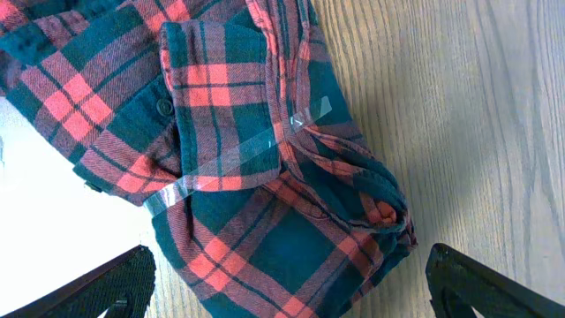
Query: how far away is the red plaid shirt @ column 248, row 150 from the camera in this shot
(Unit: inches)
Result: 7.5 inches
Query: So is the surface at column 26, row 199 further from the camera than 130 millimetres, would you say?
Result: Yes
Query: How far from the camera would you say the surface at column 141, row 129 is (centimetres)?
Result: 17.1 centimetres
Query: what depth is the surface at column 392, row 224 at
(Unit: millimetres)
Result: 223 millimetres
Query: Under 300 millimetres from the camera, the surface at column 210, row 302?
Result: Yes
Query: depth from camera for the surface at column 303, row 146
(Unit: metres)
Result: 0.206 metres
